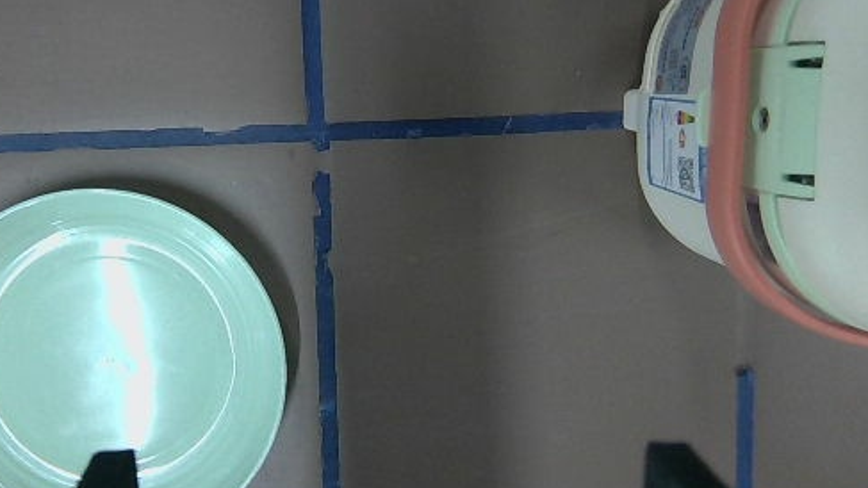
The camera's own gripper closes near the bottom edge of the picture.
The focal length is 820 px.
Ignoring sideways offset, the small label at column 678, row 47 is ahead of the fingertips along the tool axis by 22.9 cm.
In the left-right direction, the small label at column 678, row 47 is displaced from the claw by 15.2 cm to the right.
In gripper coordinates, the vertical delta from the gripper's pointing axis to the small label at column 678, row 47 is 9.1 cm up.
